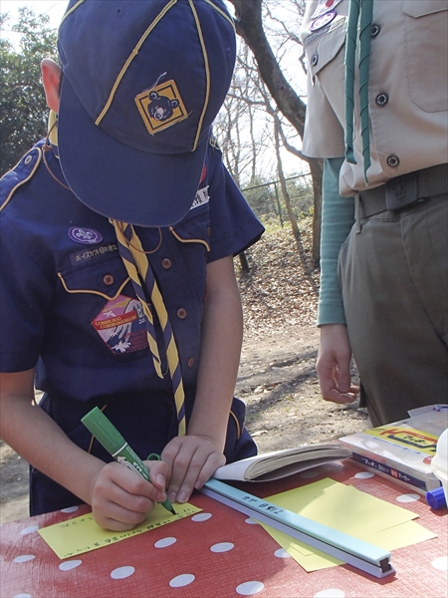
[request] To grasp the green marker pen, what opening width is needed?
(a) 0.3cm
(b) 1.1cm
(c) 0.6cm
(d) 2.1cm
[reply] d
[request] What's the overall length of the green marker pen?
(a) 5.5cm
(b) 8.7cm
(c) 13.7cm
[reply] c
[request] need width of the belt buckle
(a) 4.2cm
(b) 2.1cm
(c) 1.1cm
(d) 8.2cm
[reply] a
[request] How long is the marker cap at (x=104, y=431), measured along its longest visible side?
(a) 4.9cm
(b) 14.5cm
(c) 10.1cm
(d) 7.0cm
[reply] a
